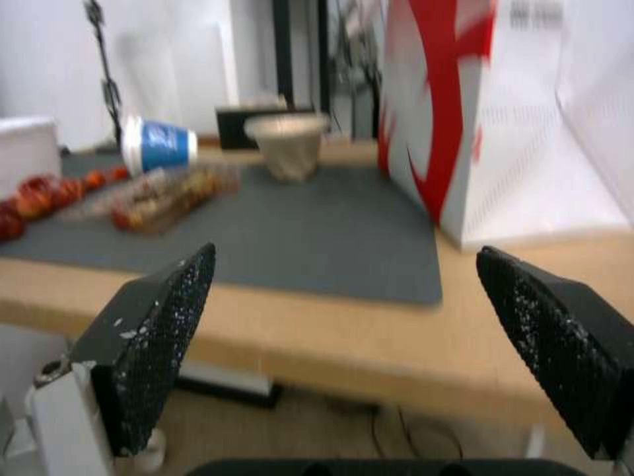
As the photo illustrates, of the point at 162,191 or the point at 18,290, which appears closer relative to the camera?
the point at 18,290

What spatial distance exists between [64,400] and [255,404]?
1294 mm

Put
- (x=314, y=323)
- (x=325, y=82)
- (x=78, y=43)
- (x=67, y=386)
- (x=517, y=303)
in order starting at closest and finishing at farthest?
(x=67, y=386) < (x=517, y=303) < (x=314, y=323) < (x=78, y=43) < (x=325, y=82)

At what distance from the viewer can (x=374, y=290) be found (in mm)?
277

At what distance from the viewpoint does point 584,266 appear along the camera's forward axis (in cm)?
29.2

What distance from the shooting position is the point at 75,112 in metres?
1.027

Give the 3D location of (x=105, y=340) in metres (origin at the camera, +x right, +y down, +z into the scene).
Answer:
(-0.048, 0.018, 0.073)

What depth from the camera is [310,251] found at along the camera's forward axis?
340 mm

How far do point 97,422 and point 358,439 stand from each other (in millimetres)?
1189

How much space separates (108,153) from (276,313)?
0.723 metres

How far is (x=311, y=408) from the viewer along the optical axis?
122.7 cm

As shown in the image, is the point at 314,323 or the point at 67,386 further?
the point at 314,323

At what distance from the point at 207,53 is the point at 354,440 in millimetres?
1021

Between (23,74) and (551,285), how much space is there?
144.7cm

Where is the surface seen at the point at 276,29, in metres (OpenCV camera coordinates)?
(-0.118, -0.454, 0.933)

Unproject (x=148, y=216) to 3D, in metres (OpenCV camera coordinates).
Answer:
(-0.214, -0.020, 0.406)

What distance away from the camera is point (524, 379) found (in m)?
0.192

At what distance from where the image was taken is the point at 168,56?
888 mm

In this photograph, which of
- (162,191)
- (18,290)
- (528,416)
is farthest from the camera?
(162,191)

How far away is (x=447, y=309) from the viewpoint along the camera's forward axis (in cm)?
25.2

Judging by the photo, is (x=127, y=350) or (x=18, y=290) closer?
(x=127, y=350)

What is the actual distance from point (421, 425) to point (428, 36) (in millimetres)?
1085

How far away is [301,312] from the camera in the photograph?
25.8 centimetres
